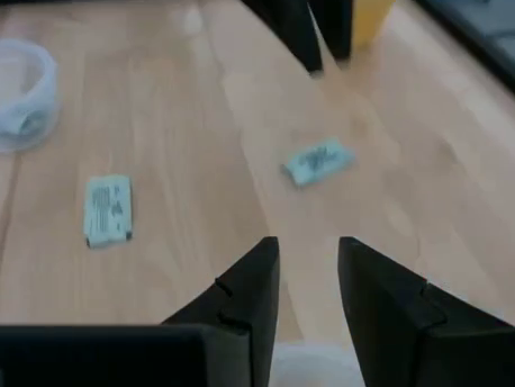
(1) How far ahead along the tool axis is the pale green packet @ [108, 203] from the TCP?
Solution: 0.157 m or so.
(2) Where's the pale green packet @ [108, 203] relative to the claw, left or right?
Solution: For the pale green packet @ [108, 203], it's left.
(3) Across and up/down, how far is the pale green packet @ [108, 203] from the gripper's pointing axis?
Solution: Move the gripper 0.134 m left and 0.051 m down.
